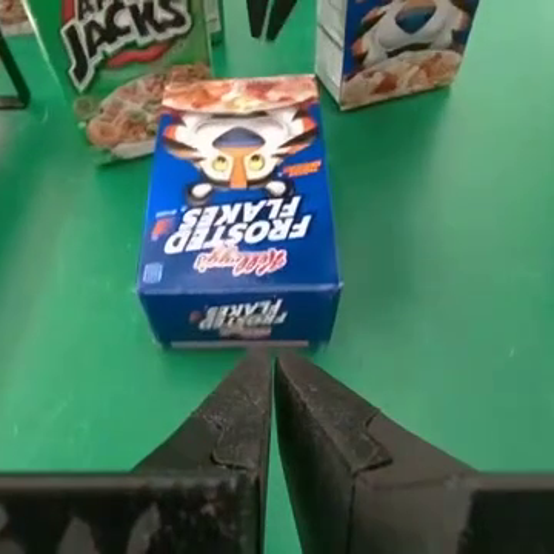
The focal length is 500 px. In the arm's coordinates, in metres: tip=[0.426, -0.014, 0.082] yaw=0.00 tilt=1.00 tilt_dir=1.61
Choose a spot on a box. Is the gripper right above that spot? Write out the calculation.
Box: at (237, 282)
Going straight down, the gripper lands at: (270, 476)
Offset right in the picture ≈ -0.009 m
Offset up in the picture ≈ 0.052 m
Picture right, in the arm's axes = (cos(yaw), sin(yaw)) = (cos(0.00), sin(0.00)) = (1.000, 0.000)
Picture up, in the arm's axes = (-sin(yaw), cos(yaw)) = (0.000, 1.000)
Move = offset right · picture right + offset up · picture up = -0.009 · (1.000, 0.000) + 0.052 · (0.000, 1.000) = (-0.009, 0.052) m
Target = tip + move = (0.426, -0.014) + (-0.009, 0.052) = (0.417, 0.038) m
Length of the move = √((-0.009)² + 0.052²) = 0.053 m
Lined up (within 0.02 m)? 0.053 ≥ 0.02, so no
